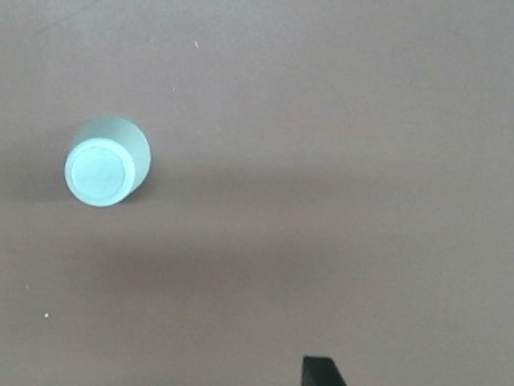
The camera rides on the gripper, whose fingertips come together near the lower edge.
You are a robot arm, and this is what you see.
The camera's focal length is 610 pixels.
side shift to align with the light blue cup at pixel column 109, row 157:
left by 34mm
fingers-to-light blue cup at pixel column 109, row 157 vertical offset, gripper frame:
up by 18mm
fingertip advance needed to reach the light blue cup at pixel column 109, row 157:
320mm
